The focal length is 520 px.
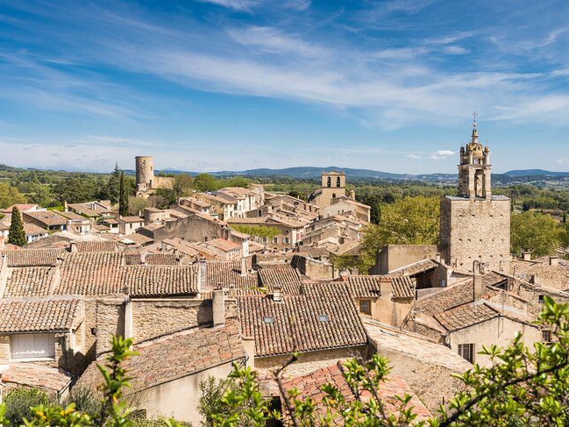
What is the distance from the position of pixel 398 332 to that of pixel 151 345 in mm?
7282

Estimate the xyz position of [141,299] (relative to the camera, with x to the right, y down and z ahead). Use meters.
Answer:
(-4.35, 2.62, 15.86)

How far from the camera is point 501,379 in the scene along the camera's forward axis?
523cm

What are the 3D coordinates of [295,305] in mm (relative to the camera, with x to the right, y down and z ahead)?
(355, 2851, 16027)

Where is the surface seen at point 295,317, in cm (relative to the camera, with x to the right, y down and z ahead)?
(31, 309, 1534)

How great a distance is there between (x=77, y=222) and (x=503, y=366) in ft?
231

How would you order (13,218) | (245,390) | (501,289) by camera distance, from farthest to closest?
(13,218)
(501,289)
(245,390)

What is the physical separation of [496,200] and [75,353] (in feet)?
84.3

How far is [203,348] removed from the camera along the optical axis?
1256cm

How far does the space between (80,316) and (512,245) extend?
2396 inches

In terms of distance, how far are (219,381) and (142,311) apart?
14.6 ft

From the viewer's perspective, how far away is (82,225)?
6771 centimetres

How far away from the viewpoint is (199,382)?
36.6 feet

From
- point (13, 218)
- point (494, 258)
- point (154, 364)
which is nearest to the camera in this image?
point (154, 364)

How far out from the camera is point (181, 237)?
60.3 m

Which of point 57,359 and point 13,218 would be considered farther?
point 13,218

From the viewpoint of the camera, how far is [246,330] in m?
14.6

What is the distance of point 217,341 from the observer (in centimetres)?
1293

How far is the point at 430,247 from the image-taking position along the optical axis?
30.4m

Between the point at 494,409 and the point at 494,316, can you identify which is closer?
the point at 494,409

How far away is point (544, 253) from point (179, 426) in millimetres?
65805

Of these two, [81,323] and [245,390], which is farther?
[81,323]

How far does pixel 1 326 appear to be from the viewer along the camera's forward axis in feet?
44.8
